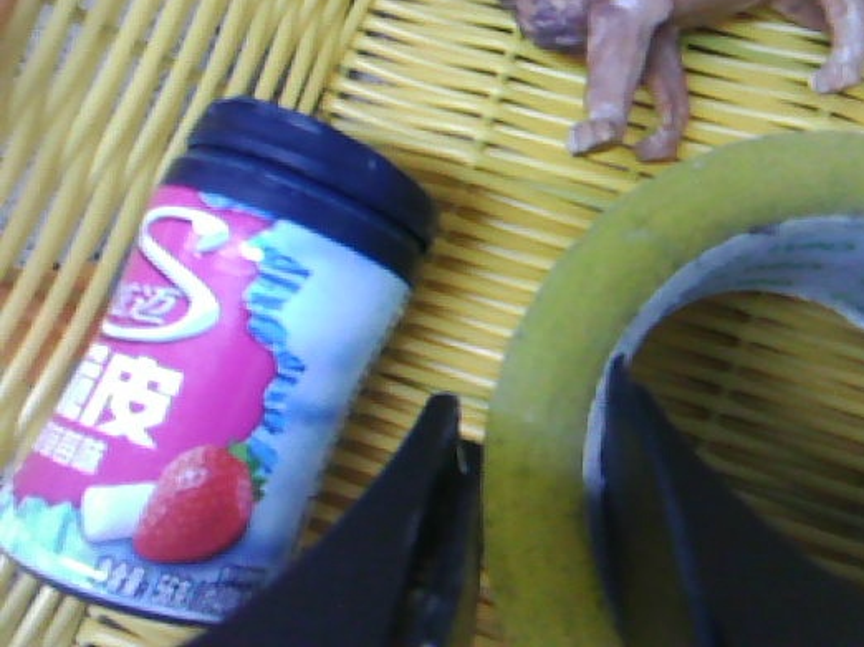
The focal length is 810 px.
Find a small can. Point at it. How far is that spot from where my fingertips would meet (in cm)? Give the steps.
Where the fingertips would meet: pixel (545, 454), depth ≈ 11.7 cm
Small can: pixel (159, 493), depth ≈ 12.0 cm
Forward = object depth - fingertip depth = 12.0 - 11.7 = 0.3 cm
Right of the fingertips ≈ -5.6 cm
Down from the fingertips ≈ 0.6 cm
Straight-line distance = sqrt(forward^2 + right^2 + down^2) = sqrt(0.3^2 + (-5.6)^2 + 0.6^2) = 5.6 cm
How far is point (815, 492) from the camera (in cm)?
16.3
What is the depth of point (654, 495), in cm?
8.3
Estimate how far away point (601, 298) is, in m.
0.102
